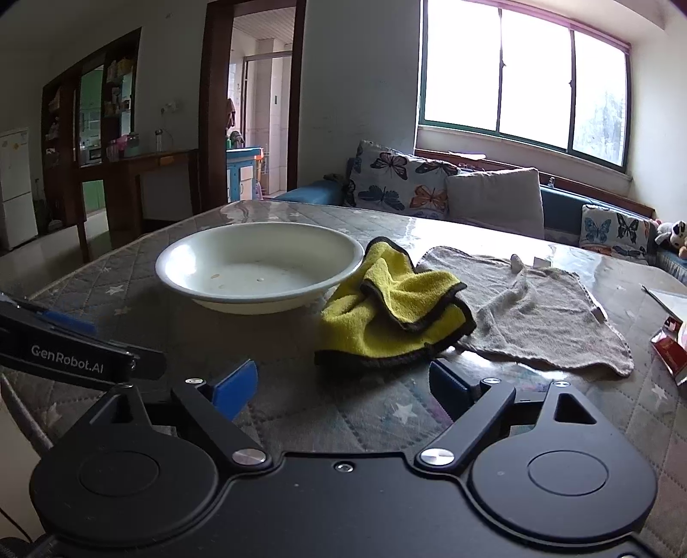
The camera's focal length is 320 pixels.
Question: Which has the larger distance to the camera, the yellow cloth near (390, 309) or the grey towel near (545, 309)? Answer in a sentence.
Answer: Of the pair the yellow cloth near (390, 309) and the grey towel near (545, 309), the one farther out is the grey towel.

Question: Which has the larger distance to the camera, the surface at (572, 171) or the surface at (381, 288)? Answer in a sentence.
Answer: Of the pair the surface at (572, 171) and the surface at (381, 288), the one farther out is the surface at (572, 171).

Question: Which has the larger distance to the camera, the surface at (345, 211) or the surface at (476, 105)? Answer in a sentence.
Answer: Of the pair the surface at (345, 211) and the surface at (476, 105), the one farther out is the surface at (476, 105).

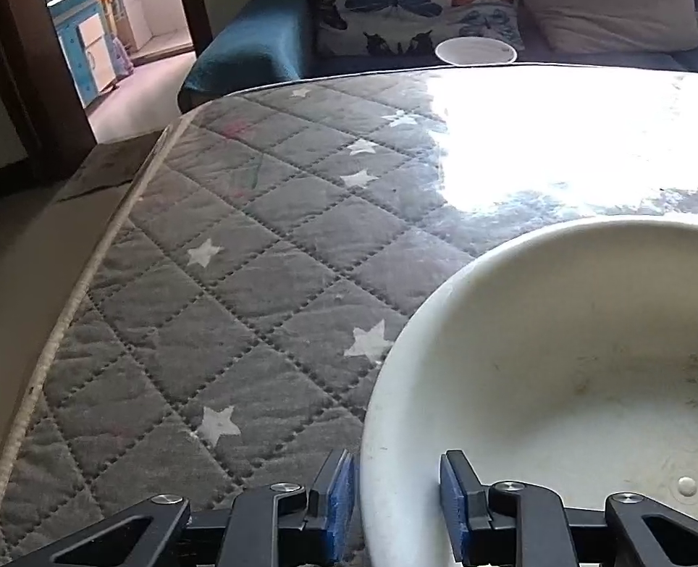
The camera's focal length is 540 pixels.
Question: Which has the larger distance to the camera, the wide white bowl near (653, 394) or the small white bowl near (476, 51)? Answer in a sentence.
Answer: Of the pair the wide white bowl near (653, 394) and the small white bowl near (476, 51), the one farther out is the small white bowl.

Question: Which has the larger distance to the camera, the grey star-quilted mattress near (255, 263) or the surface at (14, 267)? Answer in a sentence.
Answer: Of the pair the grey star-quilted mattress near (255, 263) and the surface at (14, 267), the one farther out is the surface at (14, 267).

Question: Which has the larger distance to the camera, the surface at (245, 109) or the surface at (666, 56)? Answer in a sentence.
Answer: Of the pair the surface at (245, 109) and the surface at (666, 56), the one farther out is the surface at (666, 56).

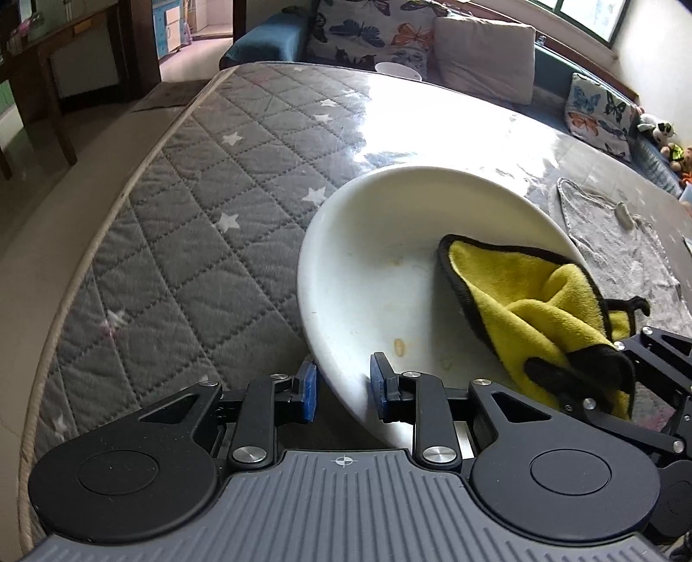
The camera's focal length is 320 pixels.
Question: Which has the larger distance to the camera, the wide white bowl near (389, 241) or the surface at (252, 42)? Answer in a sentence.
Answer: Of the pair the wide white bowl near (389, 241) and the surface at (252, 42), the one farther out is the surface at (252, 42).

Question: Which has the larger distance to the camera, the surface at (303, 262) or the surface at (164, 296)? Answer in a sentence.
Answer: Of the pair the surface at (303, 262) and the surface at (164, 296), the one farther out is the surface at (164, 296).

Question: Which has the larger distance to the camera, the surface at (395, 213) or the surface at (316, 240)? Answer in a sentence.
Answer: Of the pair the surface at (395, 213) and the surface at (316, 240), the one farther out is the surface at (395, 213).

